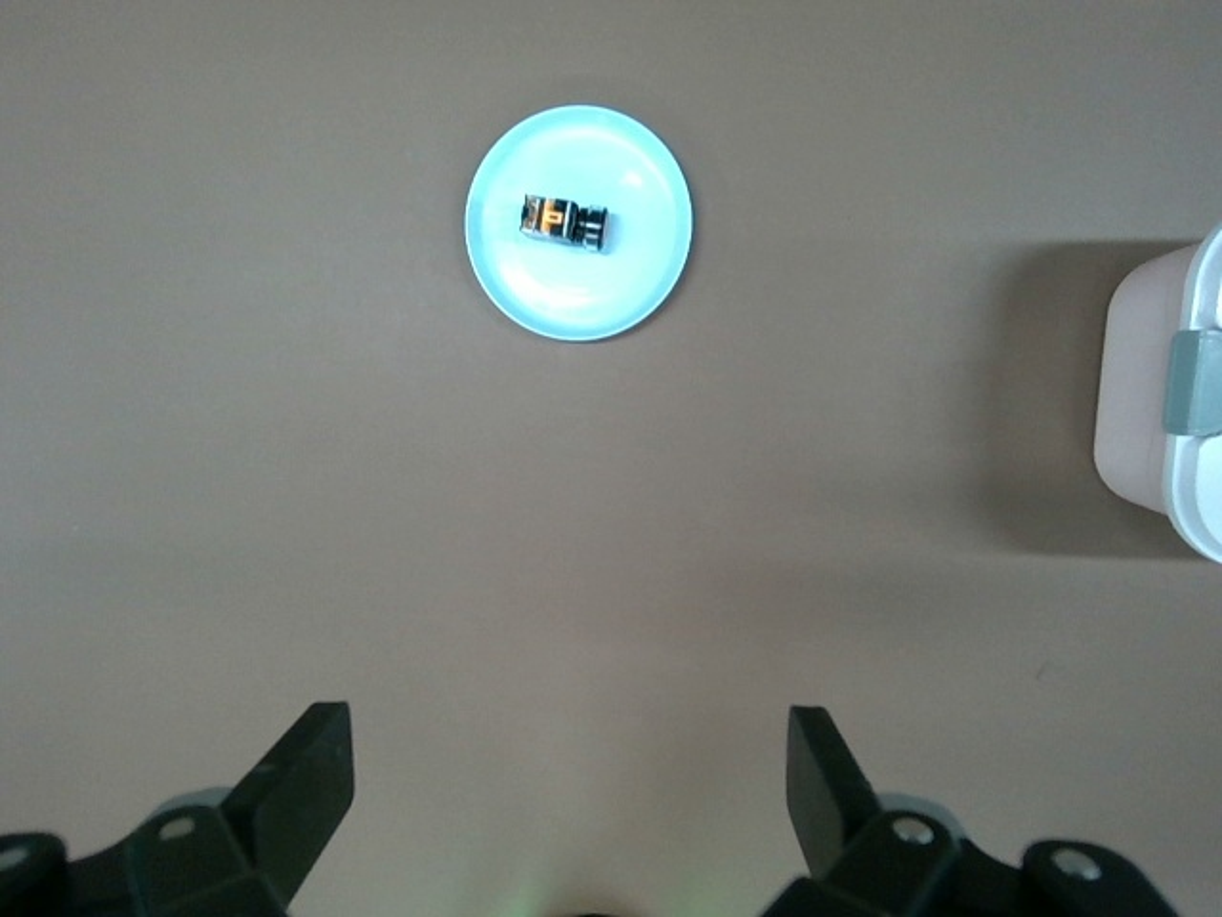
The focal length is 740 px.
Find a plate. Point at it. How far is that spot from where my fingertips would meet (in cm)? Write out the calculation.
Where the fingertips would meet: at (570, 746), depth ≈ 16.4 cm
Plate: at (583, 153), depth ≈ 60.2 cm
Forward = object depth − fingertip depth = 60.2 − 16.4 = 43.8 cm
Right of the fingertips ≈ -1.7 cm
Down from the fingertips ≈ -31.7 cm
Total distance = √(forward² + right² + down²) = √(43.8² + (-1.7)² + (-31.7)²) = 54.1 cm
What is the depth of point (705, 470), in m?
0.633
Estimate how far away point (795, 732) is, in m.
0.144
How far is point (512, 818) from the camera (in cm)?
68.8
